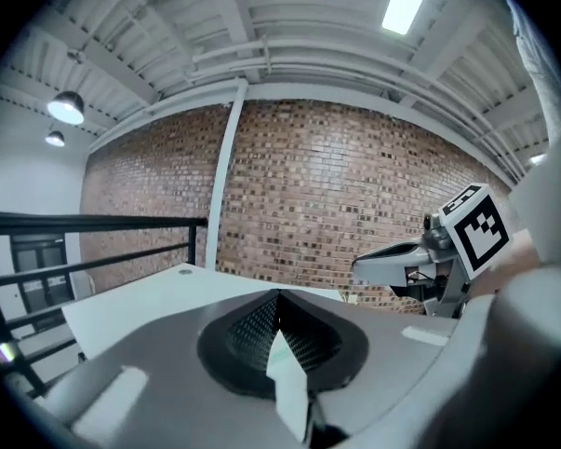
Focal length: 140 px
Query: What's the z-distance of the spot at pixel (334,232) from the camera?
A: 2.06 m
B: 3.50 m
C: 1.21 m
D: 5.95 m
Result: C
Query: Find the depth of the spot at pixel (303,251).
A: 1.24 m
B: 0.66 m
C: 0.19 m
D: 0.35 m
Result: A
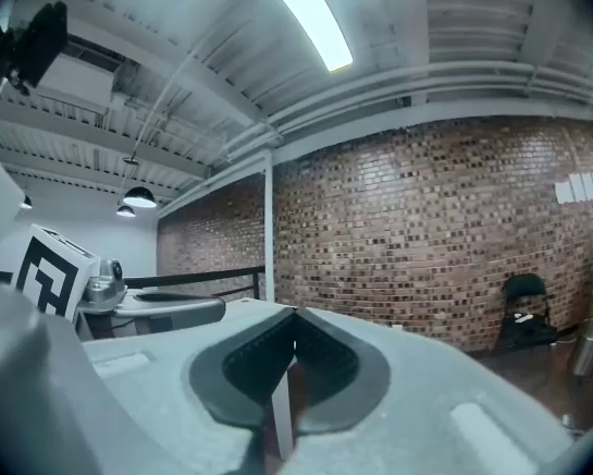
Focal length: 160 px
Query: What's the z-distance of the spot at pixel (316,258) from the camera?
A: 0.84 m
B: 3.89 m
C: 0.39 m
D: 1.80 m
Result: D
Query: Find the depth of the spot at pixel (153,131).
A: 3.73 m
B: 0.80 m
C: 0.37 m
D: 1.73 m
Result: D
